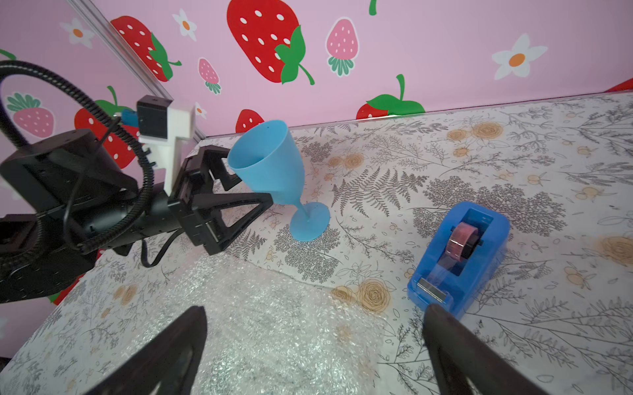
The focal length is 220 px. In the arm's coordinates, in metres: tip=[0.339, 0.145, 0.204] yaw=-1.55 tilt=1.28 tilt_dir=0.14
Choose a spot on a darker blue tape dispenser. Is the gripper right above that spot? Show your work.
Darker blue tape dispenser: pixel (465, 254)
Where the gripper would land: (384, 386)
Offset right in the picture: about 0.107 m
Offset up in the picture: about 0.088 m
Picture right, in the arm's axes = (cos(yaw), sin(yaw)) = (cos(-1.55), sin(-1.55)) = (0.021, -1.000)
Picture up, in the arm's axes = (-sin(yaw), cos(yaw)) = (1.000, 0.021)
Move = offset right * picture right + offset up * picture up = 0.107 * (0.021, -1.000) + 0.088 * (1.000, 0.021) = (0.090, -0.105) m
Target = tip + move = (0.339, 0.145) + (0.090, -0.105) = (0.429, 0.040) m
Distance to move = sqrt(0.090^2 + (-0.105)^2) = 0.138 m
Lined up (within 0.02 m)? 0.138 >= 0.02, so no
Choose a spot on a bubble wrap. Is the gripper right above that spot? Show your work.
Bubble wrap: pixel (291, 340)
Where the gripper would land: (384, 386)
Offset right in the picture: about -0.106 m
Offset up in the picture: about 0.045 m
Picture right, in the arm's axes = (cos(yaw), sin(yaw)) = (cos(-1.55), sin(-1.55)) = (0.021, -1.000)
Picture up, in the arm's axes = (-sin(yaw), cos(yaw)) = (1.000, 0.021)
Move = offset right * picture right + offset up * picture up = -0.106 * (0.021, -1.000) + 0.045 * (1.000, 0.021) = (0.043, 0.107) m
Target = tip + move = (0.339, 0.145) + (0.043, 0.107) = (0.382, 0.252) m
Distance to move = sqrt(0.043^2 + 0.107^2) = 0.115 m
Lined up (within 0.02 m)? 0.115 >= 0.02, so no
